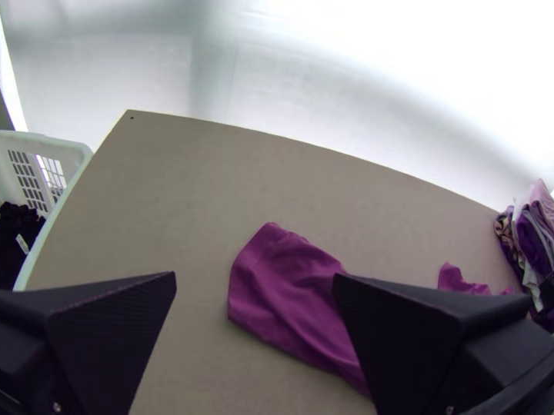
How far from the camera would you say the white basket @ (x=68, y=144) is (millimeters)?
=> 353
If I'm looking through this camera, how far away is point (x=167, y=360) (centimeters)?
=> 22
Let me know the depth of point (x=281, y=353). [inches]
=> 10
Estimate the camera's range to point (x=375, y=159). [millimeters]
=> 612
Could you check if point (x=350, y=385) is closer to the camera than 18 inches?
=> Yes
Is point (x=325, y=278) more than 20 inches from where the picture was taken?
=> No
